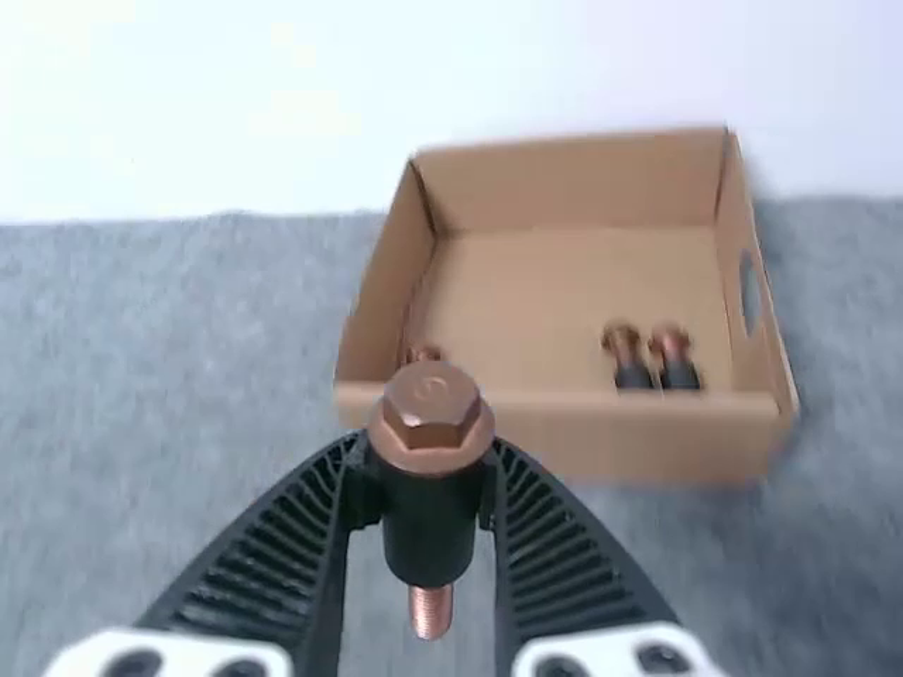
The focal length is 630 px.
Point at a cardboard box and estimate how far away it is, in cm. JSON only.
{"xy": [515, 247], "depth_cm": 41.8}
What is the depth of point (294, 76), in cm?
40.8
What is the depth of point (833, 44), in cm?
33.7
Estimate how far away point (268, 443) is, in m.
0.357
